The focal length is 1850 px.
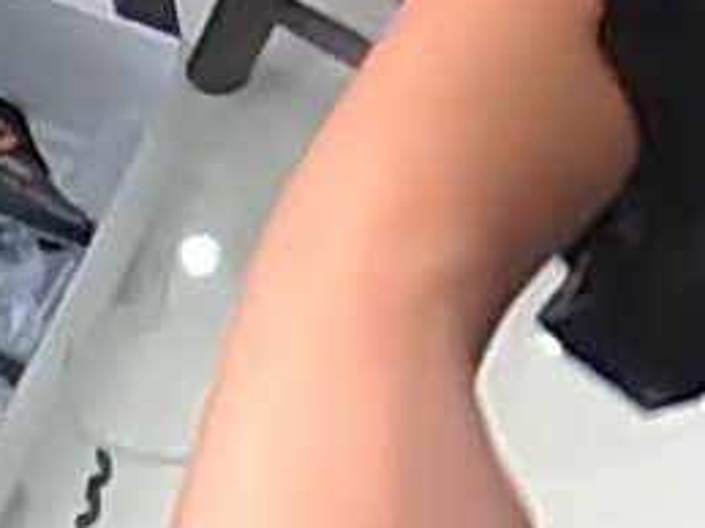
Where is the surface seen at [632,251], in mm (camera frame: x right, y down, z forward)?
(54, -2, 362)

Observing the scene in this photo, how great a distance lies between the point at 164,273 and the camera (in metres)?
1.576

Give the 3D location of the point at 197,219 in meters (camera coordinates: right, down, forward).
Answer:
(-0.133, -0.038, 1.574)

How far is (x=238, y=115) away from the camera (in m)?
1.554

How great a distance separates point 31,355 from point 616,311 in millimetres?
1091

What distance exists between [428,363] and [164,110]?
4.039 feet

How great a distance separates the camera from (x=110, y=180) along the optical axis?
154.3cm

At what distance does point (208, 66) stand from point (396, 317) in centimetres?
140.5

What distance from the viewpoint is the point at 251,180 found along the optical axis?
157.9cm

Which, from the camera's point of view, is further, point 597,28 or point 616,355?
point 616,355

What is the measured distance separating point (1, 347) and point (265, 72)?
0.415 meters

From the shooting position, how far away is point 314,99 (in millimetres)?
1617

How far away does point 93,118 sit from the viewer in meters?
1.571

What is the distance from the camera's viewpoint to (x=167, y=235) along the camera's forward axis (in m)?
1.565

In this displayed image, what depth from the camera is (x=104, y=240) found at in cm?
149.5

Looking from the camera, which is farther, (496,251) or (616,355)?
(616,355)

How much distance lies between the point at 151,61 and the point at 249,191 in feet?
0.483

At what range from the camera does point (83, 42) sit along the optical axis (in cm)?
149.7

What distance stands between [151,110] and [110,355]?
0.207 meters

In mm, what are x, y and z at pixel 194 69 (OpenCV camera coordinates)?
(-144, -178, 1685)
